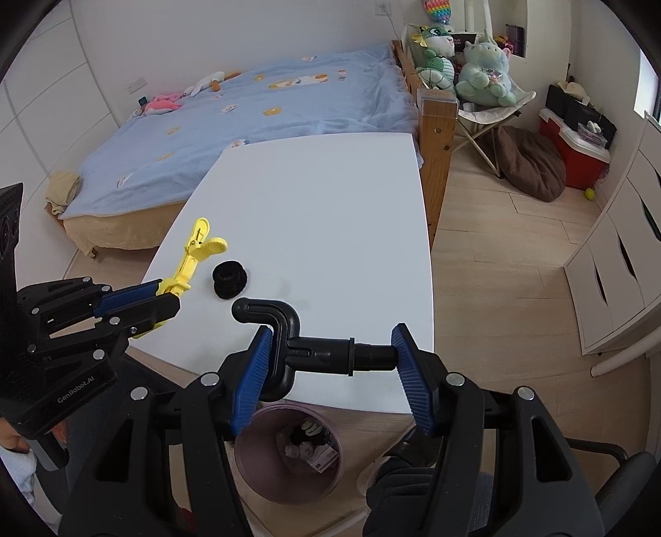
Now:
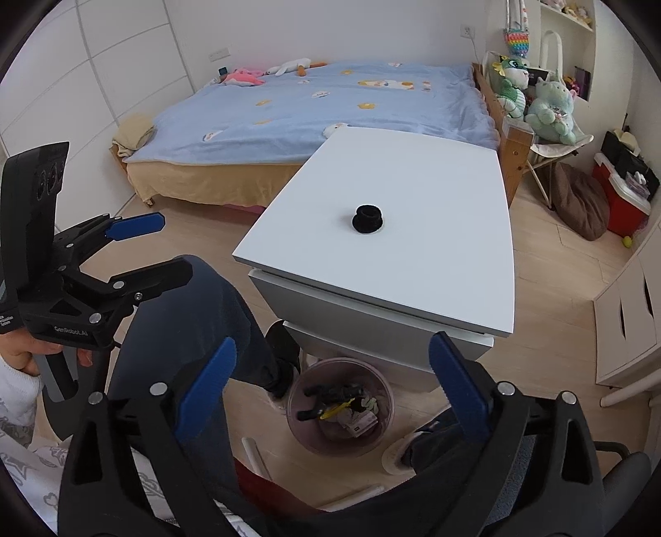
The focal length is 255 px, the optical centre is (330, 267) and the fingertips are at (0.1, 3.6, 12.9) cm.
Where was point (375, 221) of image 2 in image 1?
[234, 283]
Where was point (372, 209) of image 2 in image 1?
[231, 266]
